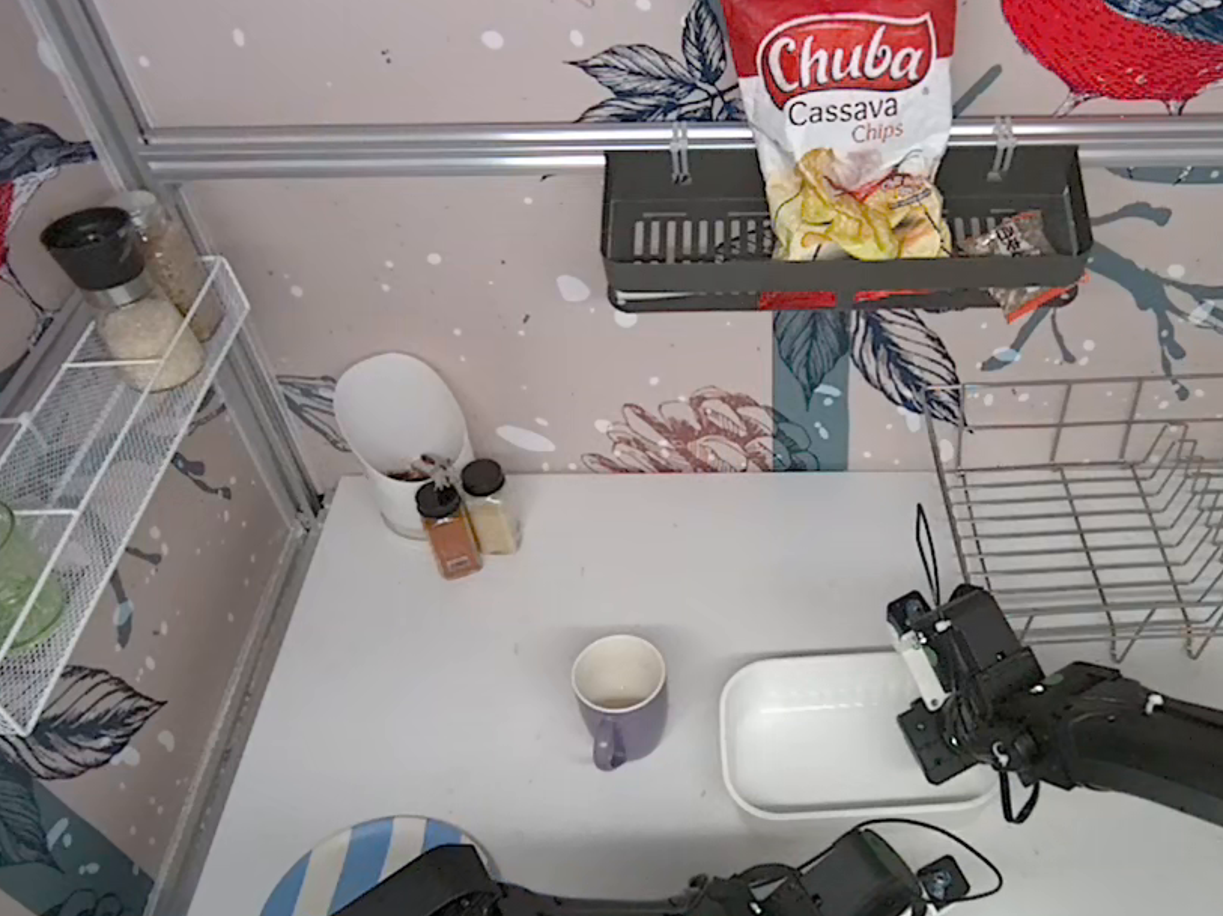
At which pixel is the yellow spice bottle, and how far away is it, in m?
(498, 527), 1.147 m
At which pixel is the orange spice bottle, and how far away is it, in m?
(458, 549), 1.130 m
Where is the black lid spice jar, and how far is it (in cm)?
(103, 251), 79.9 cm
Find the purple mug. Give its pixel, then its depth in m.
(619, 680), 0.988 m
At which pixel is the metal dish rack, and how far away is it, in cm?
(1201, 515), 112.9 cm
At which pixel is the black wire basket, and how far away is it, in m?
(686, 236), 0.951 m
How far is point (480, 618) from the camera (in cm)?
114.7
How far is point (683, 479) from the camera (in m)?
1.26
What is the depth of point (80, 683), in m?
0.91
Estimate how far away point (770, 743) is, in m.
1.04
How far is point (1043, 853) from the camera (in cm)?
95.2
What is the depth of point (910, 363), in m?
1.19
